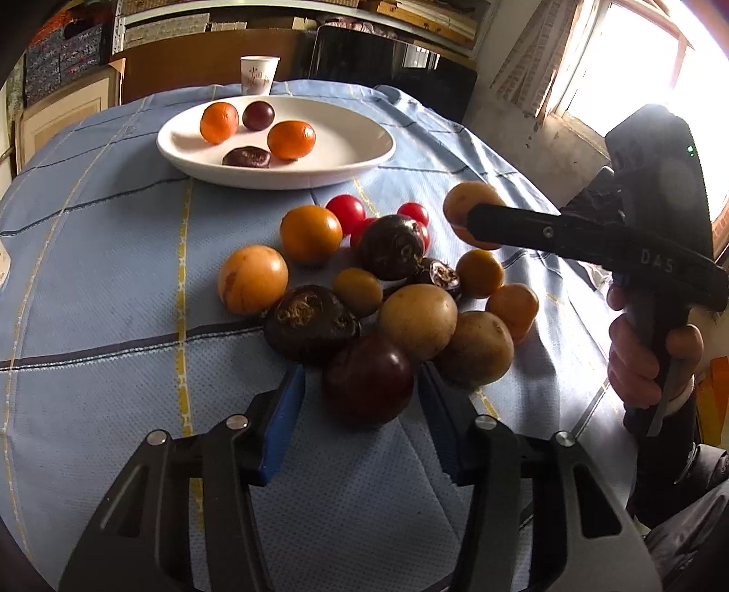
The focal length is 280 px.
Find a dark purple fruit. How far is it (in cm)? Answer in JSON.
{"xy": [369, 378], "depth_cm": 10.1}
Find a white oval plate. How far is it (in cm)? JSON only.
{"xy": [356, 150], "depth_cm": 29.0}
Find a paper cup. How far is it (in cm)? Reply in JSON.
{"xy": [258, 75], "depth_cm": 34.6}
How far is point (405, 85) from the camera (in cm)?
111.3
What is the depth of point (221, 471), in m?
0.05
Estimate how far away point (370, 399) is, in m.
0.10
